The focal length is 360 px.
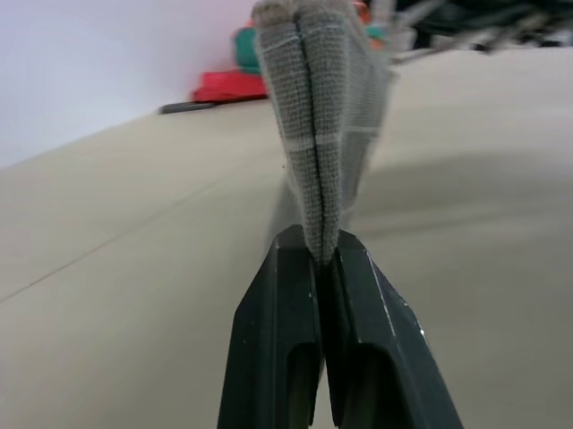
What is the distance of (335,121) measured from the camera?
67mm

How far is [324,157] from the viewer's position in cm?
6.7

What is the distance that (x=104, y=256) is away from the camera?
294mm

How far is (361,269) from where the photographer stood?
0.068 m

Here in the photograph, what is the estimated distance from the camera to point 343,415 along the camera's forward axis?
0.213 ft

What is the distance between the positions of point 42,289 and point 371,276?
0.291 m

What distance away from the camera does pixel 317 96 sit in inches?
2.57

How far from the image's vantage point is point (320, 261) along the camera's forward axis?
72mm

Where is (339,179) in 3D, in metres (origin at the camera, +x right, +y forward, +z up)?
(0.011, 0.069, 0.007)

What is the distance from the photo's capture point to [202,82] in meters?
0.760

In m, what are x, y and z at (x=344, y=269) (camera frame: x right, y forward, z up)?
(0.011, 0.067, -0.010)

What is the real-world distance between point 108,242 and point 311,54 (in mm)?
302

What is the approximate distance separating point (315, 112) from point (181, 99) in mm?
757

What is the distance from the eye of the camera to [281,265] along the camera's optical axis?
6.7cm

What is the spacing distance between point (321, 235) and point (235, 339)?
0.085 ft

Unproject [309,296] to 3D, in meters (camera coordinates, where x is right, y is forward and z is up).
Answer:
(0.004, 0.062, -0.014)

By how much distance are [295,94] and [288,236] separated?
0.097 ft

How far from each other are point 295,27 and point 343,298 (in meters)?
0.050
